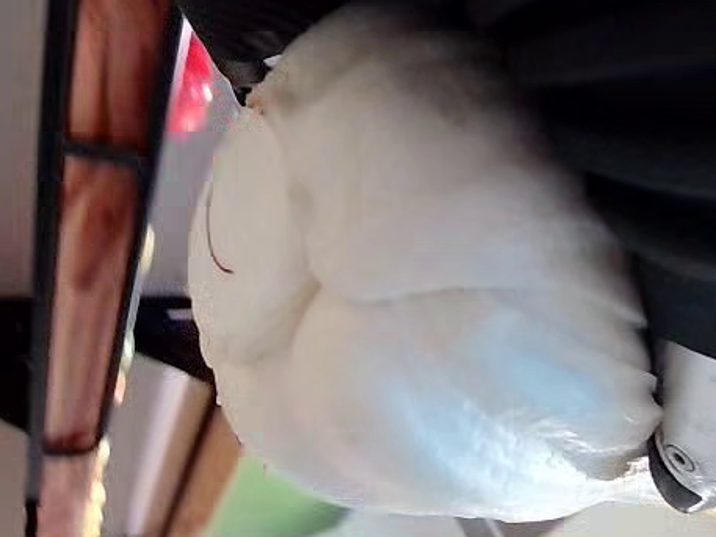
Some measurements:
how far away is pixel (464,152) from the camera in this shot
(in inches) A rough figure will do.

3 in

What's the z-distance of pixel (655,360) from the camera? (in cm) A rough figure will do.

8 cm

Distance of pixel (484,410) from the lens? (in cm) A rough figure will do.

8 cm

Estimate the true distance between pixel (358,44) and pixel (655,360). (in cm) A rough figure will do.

8 cm

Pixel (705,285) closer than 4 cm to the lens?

no

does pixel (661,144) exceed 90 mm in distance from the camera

no

